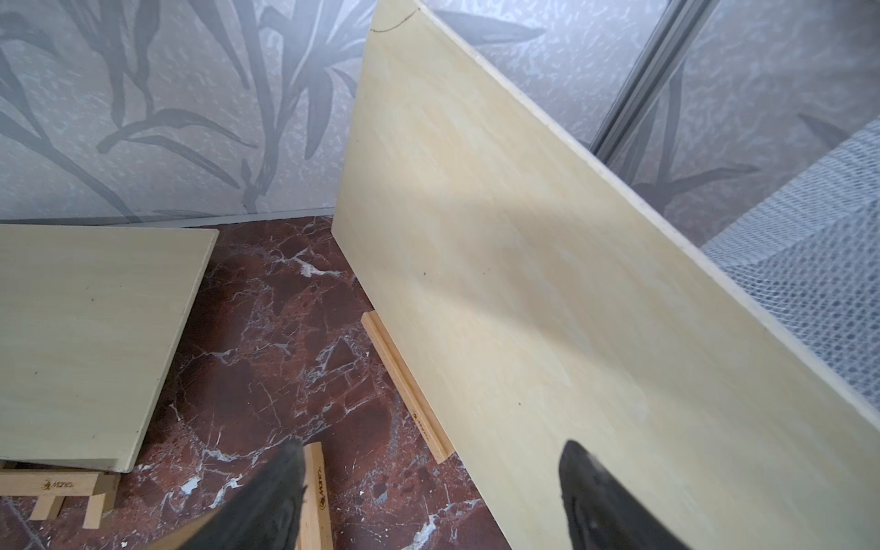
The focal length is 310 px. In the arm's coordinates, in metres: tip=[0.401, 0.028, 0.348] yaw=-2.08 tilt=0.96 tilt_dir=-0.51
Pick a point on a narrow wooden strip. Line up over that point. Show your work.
Narrow wooden strip: pixel (438, 442)
Going straight down, the gripper lands at: (431, 457)
Error right in the picture ≈ 0.008 m
Error up in the picture ≈ 0.015 m
Picture right, in the arm's axes = (cos(yaw), sin(yaw)) = (cos(-2.08), sin(-2.08)) = (-0.487, -0.873)
Picture up, in the arm's axes = (-sin(yaw), cos(yaw)) = (0.873, -0.487)
Move = error right * picture right + error up * picture up = 0.008 * (-0.487, -0.873) + 0.015 * (0.873, -0.487) = (0.009, -0.014) m
Goal = tip + move = (0.401, 0.028) + (0.009, -0.014) = (0.410, 0.014) m
Length of the move = sqrt(0.009^2 + (-0.014)^2) = 0.017 m
Lined up already (within 0.02 m)? 0.017 < 0.02, so yes
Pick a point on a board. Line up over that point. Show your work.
Board: pixel (566, 325)
Going straight down, the gripper lands at: (431, 457)
Error right in the picture ≈ 0.092 m
Error up in the picture ≈ 0.073 m
Picture right, in the arm's axes = (cos(yaw), sin(yaw)) = (cos(-2.08), sin(-2.08)) = (-0.487, -0.873)
Picture up, in the arm's axes = (-sin(yaw), cos(yaw)) = (0.873, -0.487)
Move = error right * picture right + error up * picture up = 0.092 * (-0.487, -0.873) + 0.073 * (0.873, -0.487) = (0.019, -0.116) m
Goal = tip + move = (0.401, 0.028) + (0.019, -0.116) = (0.420, -0.088) m
Length of the move = sqrt(0.019^2 + (-0.116)^2) = 0.118 m
Lined up already (within 0.02 m)? 0.118 >= 0.02, so no
